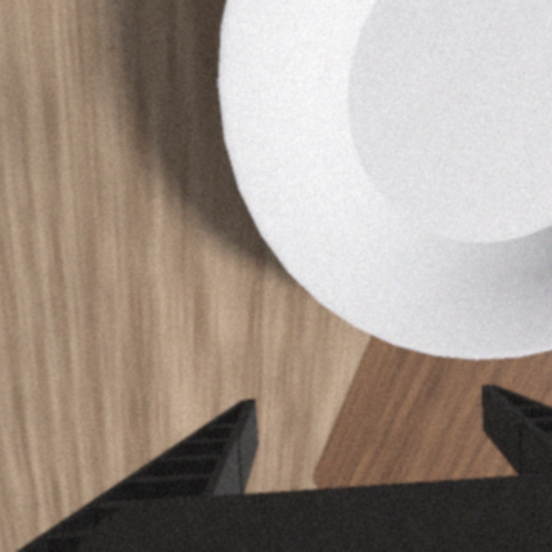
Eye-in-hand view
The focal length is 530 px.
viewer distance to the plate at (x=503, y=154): 8.0 inches
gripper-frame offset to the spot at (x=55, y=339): left 5.0 inches, then up 0.0 inches, then forward 3.7 inches
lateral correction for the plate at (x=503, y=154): right
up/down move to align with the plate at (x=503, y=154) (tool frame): up 3.0 inches
